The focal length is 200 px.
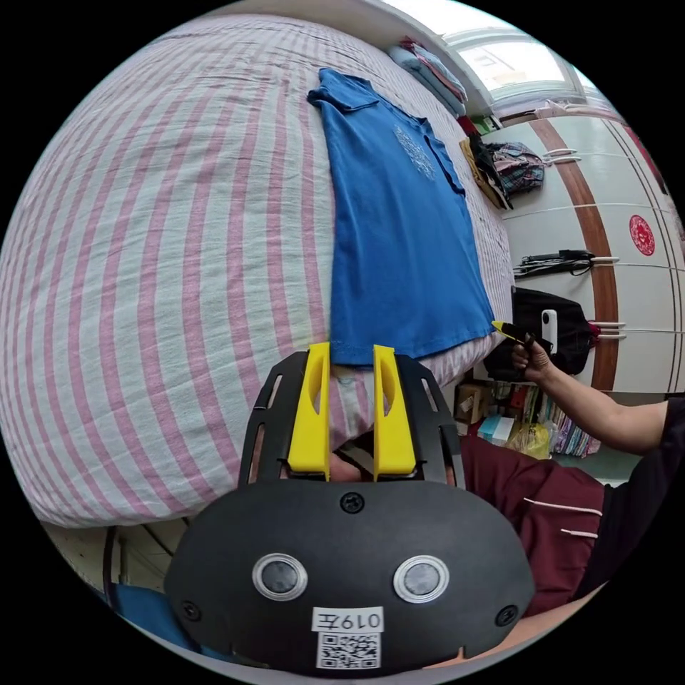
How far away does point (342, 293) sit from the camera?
0.222m

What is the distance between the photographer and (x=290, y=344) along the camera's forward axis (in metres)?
0.190

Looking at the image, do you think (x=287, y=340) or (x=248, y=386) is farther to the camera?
(x=287, y=340)

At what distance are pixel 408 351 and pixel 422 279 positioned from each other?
0.130m

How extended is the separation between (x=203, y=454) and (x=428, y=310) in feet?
1.175

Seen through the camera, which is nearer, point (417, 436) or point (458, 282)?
point (417, 436)

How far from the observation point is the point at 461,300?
0.401m

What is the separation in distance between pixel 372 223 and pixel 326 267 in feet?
0.357

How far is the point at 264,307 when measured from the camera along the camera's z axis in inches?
6.94

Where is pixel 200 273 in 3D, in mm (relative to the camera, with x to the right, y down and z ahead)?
(-126, -64, 142)

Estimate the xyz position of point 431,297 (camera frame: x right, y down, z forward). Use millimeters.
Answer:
(150, -87, 324)

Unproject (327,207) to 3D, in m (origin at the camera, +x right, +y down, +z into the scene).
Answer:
(-0.022, -0.174, 0.214)

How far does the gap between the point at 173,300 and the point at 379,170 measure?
0.351 metres

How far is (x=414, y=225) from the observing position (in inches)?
11.93

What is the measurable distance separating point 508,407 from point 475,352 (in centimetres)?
218.7

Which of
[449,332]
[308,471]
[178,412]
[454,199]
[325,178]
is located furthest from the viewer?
[454,199]

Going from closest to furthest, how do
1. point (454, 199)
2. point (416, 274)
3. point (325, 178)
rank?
point (325, 178) → point (416, 274) → point (454, 199)

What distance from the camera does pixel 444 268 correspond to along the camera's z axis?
14.16 inches

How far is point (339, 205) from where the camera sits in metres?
0.219

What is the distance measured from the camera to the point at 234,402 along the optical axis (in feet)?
0.509

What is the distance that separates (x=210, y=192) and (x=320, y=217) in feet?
0.423

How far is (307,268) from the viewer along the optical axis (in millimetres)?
204
